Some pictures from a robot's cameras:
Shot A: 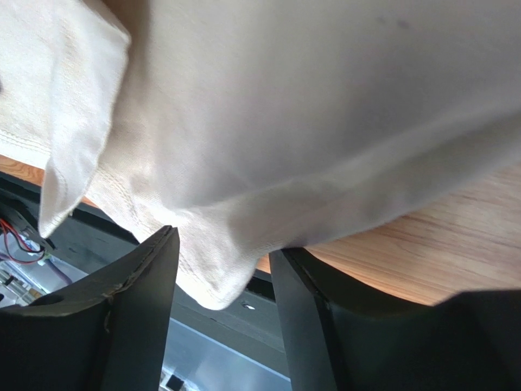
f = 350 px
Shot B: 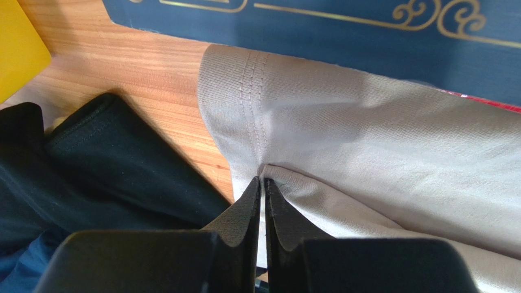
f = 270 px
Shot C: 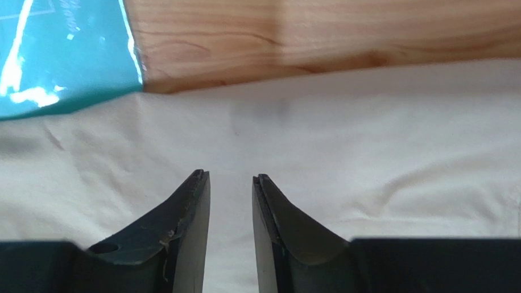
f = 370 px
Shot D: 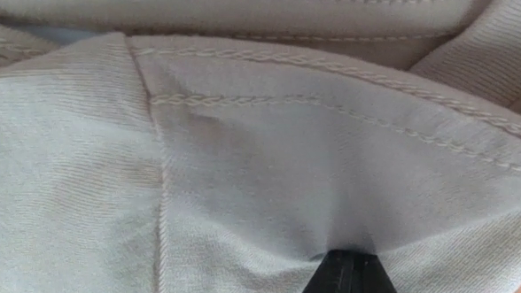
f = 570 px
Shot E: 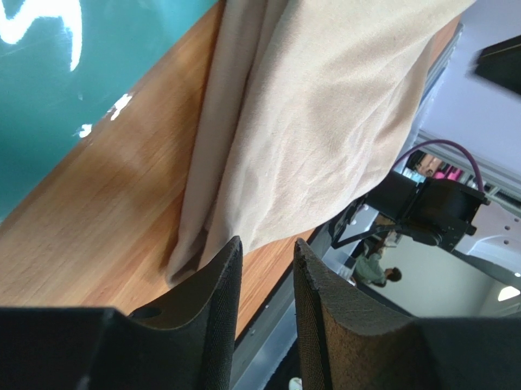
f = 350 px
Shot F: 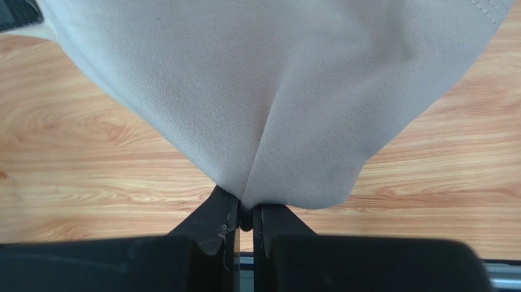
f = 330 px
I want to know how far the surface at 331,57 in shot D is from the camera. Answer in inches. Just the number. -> 4.0
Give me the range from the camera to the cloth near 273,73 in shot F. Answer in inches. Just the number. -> 5.3
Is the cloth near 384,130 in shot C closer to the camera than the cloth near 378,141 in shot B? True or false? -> False.
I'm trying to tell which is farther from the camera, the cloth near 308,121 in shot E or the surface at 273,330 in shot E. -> surface at 273,330 in shot E
